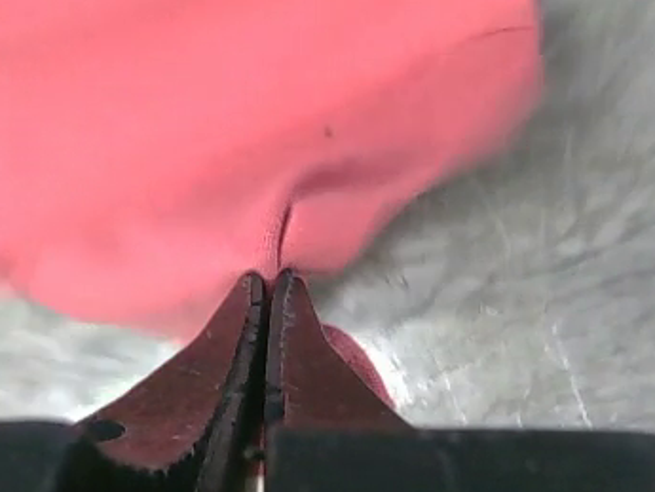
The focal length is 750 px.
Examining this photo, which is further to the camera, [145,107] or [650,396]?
[145,107]

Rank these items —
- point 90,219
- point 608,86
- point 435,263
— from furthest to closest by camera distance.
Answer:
point 90,219 > point 435,263 > point 608,86

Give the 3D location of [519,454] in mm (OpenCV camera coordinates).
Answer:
(8, 9, 34)

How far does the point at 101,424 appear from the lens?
0.08m

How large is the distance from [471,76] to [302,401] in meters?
0.20

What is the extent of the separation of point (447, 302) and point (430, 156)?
5.5 cm

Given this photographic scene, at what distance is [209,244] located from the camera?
0.28 metres

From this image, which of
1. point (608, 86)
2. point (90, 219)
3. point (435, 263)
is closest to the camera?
point (608, 86)

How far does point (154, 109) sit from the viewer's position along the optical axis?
11.40 inches

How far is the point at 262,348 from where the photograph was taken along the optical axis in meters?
0.11

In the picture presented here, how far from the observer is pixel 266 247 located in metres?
0.27

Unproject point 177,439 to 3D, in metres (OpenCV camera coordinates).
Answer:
(-0.015, 0.019, 0.073)

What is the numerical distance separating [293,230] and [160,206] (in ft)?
0.19

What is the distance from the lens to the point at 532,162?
266 millimetres

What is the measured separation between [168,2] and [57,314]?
13.9 centimetres

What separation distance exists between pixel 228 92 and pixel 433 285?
0.11 m

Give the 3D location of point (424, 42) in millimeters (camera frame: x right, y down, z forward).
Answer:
(35, -73, 266)

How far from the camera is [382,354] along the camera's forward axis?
28.8cm

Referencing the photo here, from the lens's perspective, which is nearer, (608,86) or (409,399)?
(608,86)

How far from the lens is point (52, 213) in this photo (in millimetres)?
302

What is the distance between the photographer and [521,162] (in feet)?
0.87

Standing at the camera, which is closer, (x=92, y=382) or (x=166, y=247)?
(x=166, y=247)

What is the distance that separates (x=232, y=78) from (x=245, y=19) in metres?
0.02
